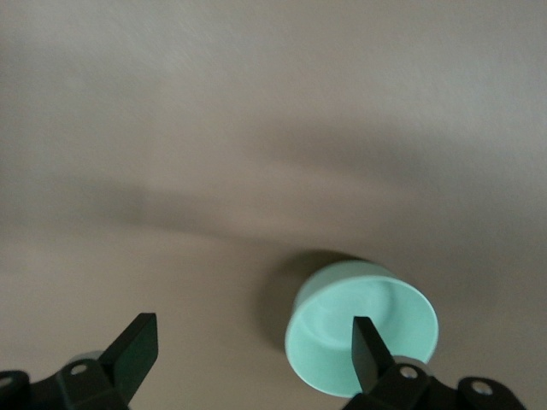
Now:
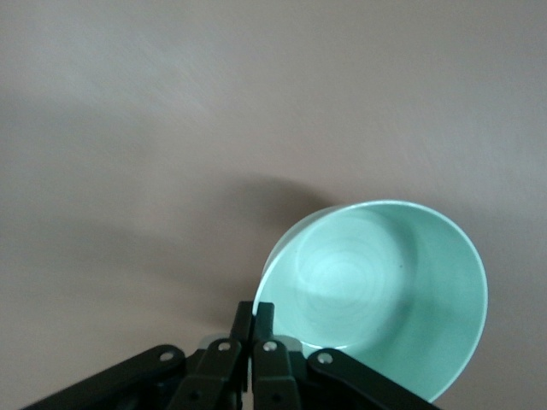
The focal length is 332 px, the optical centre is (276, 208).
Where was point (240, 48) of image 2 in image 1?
[221, 46]
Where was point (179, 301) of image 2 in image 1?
[185, 274]
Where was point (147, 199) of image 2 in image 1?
[149, 189]
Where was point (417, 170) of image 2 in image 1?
[389, 151]
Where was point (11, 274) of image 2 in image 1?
[38, 259]
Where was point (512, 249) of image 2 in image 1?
[473, 216]
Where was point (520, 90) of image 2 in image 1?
[484, 74]
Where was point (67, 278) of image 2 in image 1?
[87, 260]
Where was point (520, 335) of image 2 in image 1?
[478, 286]
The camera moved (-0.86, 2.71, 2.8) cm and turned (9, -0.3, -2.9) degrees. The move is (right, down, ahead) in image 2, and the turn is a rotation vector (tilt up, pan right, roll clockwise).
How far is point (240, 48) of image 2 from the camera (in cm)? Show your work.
In image 1: (221, 46)
Lens distortion: small
With the camera's turn undone = (221, 46) rotated by (-9, 0.3, 2.9) degrees = (233, 104)
Shift in y = 104 − 48 = 56 px
Pixels from centre = 104 − 208 = -104 px
Depth = (focal length × move down − pixels from centre × move ahead) / shift = (332 × 2.71 − (-104) × 2.8) / 56 = (899.72 − (-291.2)) / 56 = 1190.92 / 56 = 21.3 cm
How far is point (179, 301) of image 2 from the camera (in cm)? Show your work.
In image 1: (185, 274)
Lens distortion: small
With the camera's turn undone = (185, 274) rotated by (-9, 0.3, 2.9) degrees = (178, 325)
Shift in y = 325 − 301 = 24 px
Pixels from centre = 325 − 208 = 117 px
Depth = (focal length × move down − pixels from centre × move ahead) / shift = (332 × 2.71 − 117 × 2.8) / 24 = (899.72 − 327.6) / 24 = 572.12 / 24 = 23.8 cm
